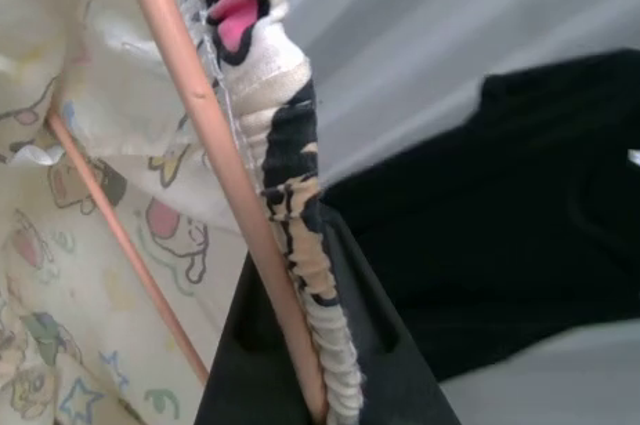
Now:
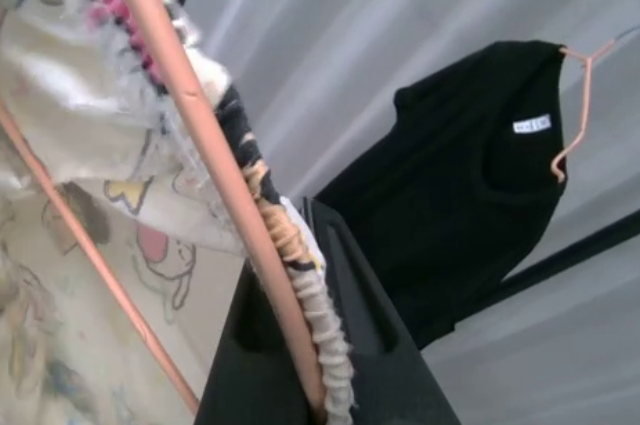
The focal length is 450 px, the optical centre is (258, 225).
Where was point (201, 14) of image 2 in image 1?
out of view
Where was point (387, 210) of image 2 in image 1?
[454, 208]
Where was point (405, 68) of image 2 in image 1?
[505, 62]
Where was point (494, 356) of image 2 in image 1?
[503, 377]
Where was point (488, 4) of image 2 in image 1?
[622, 8]
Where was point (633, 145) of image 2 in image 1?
out of view
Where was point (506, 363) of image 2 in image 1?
[513, 387]
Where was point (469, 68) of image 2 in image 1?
[589, 75]
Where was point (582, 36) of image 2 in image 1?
out of view
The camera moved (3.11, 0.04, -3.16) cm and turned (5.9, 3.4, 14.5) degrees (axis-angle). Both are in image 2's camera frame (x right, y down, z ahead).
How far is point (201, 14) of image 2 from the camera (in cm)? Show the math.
Match in image 1: out of view, so can't triangulate
Estimated depth ≈ 160.3 cm
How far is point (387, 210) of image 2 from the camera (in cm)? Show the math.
Match in image 1: (454, 208)
Lens distortion: small
Without the rotation = (454, 208) rotated by (-5.9, -3.4, -14.5) degrees = (418, 210)
Disparity in x = 418 - 387 = 31 px
Pixels from centre = 418 - 258 = 160 px
Depth = (focal length · move right - pixels from centre · move ahead) / disparity = (450 · 3.11 - 160 · (-3.16)) / 31 = (1399.5 - (-505.6)) / 31 = 1905.1 / 31 = 61.5 cm
